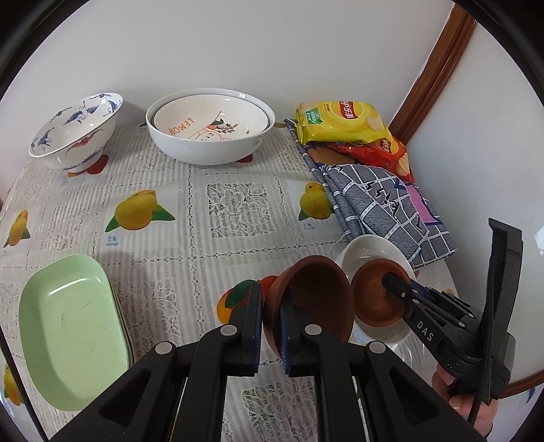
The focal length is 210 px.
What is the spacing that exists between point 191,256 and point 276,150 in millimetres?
240

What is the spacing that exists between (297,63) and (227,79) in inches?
5.64

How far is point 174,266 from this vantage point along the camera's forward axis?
0.201 meters

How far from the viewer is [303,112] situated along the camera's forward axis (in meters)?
0.344

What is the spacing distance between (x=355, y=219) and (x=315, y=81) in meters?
0.323

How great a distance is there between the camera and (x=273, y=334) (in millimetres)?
97

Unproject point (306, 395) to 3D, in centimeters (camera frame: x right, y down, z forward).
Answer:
(3.8, 16.1, 16.4)

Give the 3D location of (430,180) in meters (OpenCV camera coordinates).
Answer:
(0.455, -0.160, 0.444)

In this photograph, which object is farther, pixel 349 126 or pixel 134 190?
pixel 349 126

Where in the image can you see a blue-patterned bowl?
[75, 133]

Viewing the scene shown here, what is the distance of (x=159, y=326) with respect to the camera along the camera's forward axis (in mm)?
166

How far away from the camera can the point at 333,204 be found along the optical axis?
0.298m

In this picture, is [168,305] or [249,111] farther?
[249,111]

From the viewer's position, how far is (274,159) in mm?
333

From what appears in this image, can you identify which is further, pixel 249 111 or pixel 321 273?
pixel 249 111

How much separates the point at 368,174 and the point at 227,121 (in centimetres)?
26.2

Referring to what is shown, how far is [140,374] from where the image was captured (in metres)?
0.047

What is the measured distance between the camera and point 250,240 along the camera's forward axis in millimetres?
241
